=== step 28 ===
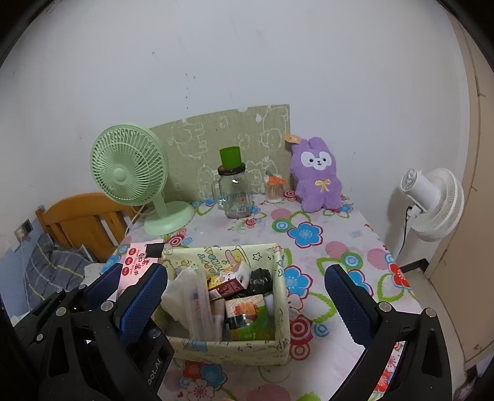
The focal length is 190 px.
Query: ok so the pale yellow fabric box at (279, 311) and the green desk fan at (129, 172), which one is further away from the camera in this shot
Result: The green desk fan.
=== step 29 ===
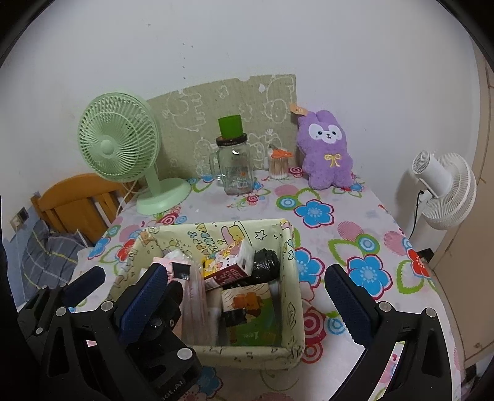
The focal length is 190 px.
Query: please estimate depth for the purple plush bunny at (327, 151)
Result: Around 16.0 inches.
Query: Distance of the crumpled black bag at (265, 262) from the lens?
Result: Around 8.3 inches.
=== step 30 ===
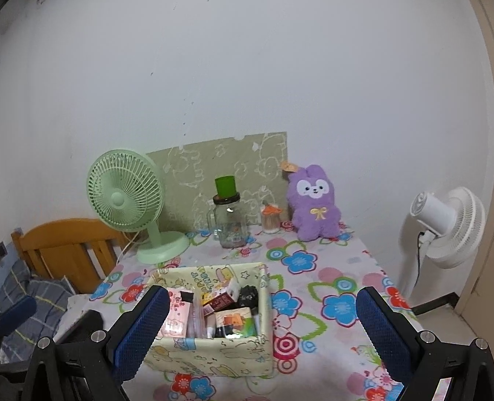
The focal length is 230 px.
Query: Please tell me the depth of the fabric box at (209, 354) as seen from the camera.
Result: Around 8.6 inches.
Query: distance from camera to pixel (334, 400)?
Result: Around 7.0 inches.
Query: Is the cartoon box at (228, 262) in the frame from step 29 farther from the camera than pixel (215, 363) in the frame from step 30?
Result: No.
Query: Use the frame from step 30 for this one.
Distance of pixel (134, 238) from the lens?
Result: Around 28.7 inches.
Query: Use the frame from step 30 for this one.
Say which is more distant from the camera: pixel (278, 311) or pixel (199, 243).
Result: Pixel (199, 243).
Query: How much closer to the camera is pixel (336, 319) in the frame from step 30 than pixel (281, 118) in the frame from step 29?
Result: 6.7 inches.
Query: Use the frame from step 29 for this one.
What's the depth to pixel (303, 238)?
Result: Around 12.5 inches.
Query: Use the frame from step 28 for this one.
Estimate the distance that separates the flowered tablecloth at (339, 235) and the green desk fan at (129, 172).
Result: Around 19.5 inches.
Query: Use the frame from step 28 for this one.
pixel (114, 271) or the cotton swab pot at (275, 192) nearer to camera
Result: Pixel (114, 271).
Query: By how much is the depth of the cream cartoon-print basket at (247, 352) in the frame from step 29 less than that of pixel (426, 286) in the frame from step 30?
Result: 28.5 inches.
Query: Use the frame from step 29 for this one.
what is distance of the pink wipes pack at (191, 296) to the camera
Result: Around 6.9 inches.
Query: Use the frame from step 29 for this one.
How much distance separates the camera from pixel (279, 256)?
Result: Around 8.7 inches.
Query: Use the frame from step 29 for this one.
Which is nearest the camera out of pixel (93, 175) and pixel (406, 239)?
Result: Pixel (406, 239).
